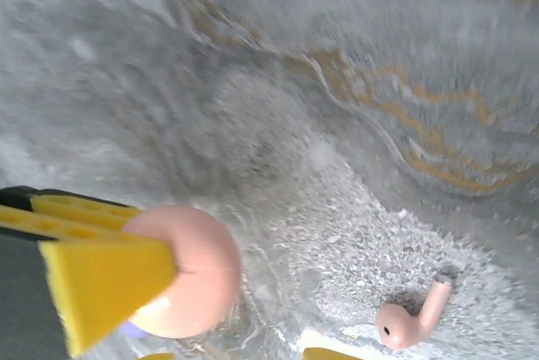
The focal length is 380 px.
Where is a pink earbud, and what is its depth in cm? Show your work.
Pixel: (414, 322)
Opposite edges: (379, 334), (445, 304)
Apparent size = sqrt((445 - 379)**2 + (334 - 304)**2) = 72 px
Physical size ~ 2.6 cm
Distance = focal length * physical size / apparent size = 380 * 2.6 / 72 = 13.7 cm
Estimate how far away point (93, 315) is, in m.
0.110
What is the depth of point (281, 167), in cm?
16.5
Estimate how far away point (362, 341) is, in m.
0.153
